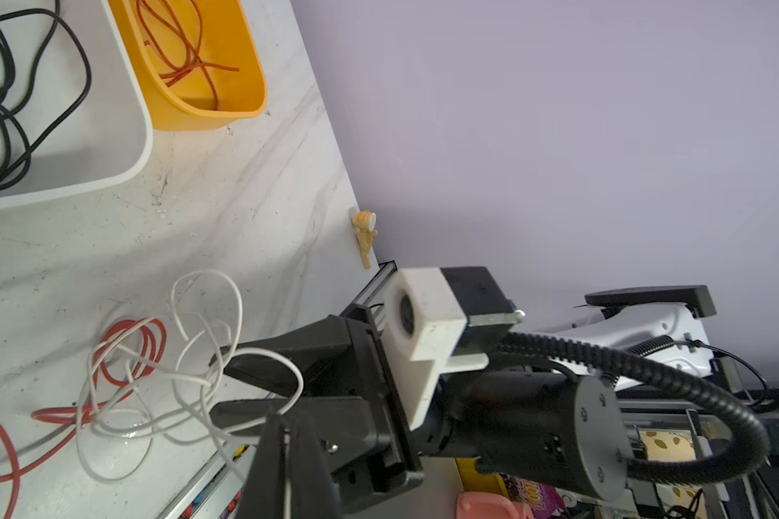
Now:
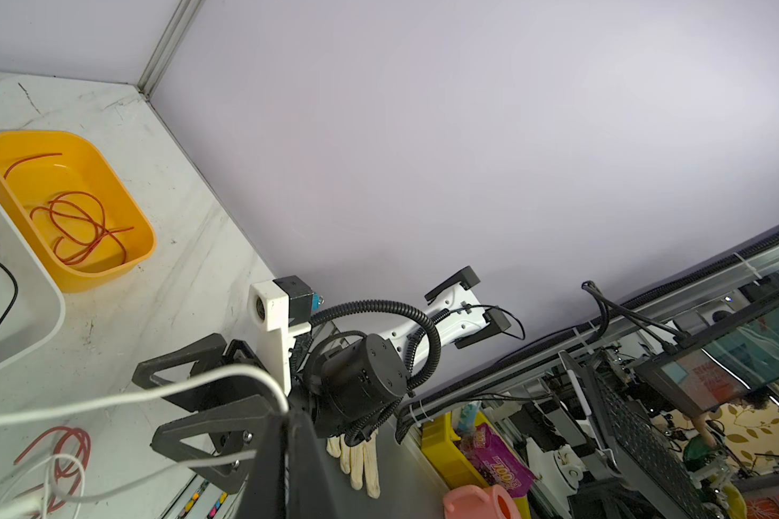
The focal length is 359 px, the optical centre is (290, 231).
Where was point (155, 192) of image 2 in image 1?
[258, 38]
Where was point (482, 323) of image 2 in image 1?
[705, 370]
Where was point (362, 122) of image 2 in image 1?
[557, 41]
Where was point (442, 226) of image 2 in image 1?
[602, 215]
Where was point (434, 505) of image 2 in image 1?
[450, 500]
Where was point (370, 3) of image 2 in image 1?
out of view
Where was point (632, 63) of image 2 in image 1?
out of view
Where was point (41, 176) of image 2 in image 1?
out of view
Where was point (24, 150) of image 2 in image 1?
out of view
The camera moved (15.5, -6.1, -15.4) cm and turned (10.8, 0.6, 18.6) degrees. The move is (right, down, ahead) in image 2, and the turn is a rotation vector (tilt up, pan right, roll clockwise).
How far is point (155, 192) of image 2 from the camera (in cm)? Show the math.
Match in image 1: (258, 38)
Lens distortion: small, but non-square pixels can throw off triangulation
Depth by eye ≈ 73.8 cm
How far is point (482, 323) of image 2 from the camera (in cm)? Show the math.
Match in image 1: (705, 370)
Lens distortion: small, but non-square pixels can throw off triangulation
Depth by eye ≈ 48.3 cm
